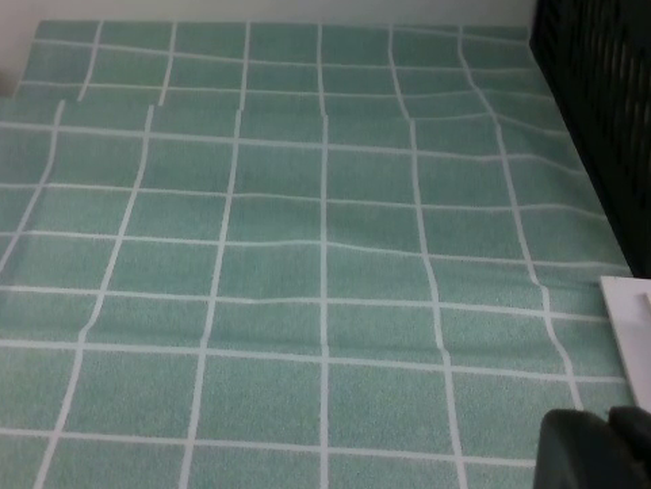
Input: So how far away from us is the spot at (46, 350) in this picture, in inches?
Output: I'd say 13.3 inches.
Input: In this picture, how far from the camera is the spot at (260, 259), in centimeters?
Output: I'd estimate 39.4 centimeters.
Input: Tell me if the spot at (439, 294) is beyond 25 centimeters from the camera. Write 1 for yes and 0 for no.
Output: 1
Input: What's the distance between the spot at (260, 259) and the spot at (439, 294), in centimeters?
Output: Around 8.6 centimeters, point to point.
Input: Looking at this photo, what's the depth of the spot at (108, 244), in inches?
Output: About 15.6 inches.
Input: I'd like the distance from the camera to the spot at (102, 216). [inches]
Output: About 16.2 inches from the camera.
